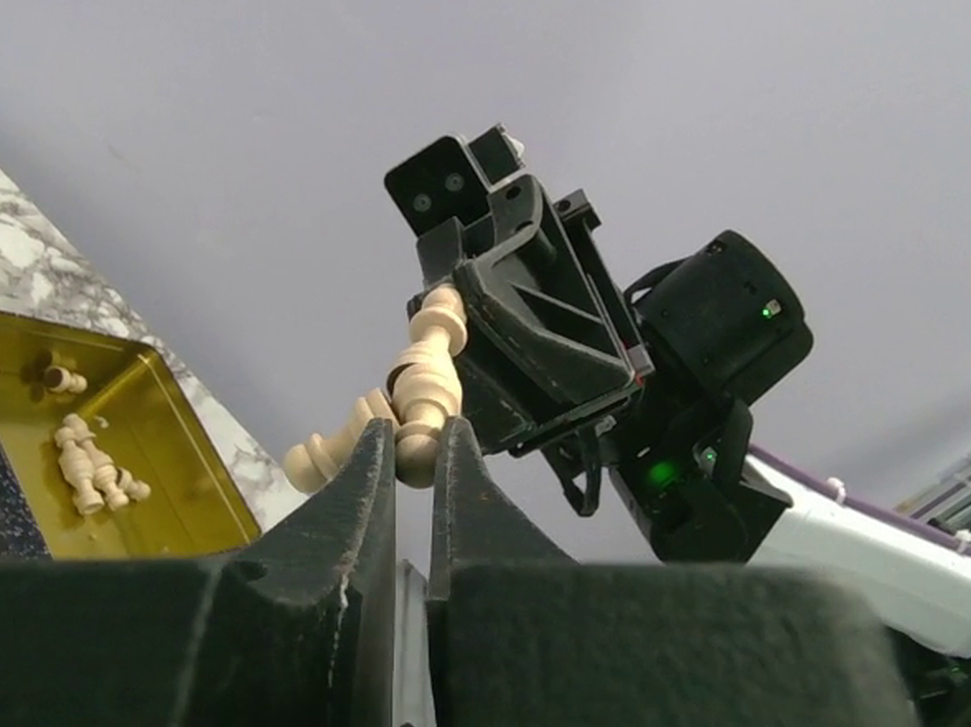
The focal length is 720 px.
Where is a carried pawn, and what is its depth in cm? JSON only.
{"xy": [426, 388], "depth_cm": 15.2}
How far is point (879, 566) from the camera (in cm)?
38.7
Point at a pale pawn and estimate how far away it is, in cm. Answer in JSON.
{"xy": [315, 459], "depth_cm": 15.9}
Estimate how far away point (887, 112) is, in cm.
64.0
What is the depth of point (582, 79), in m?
0.633
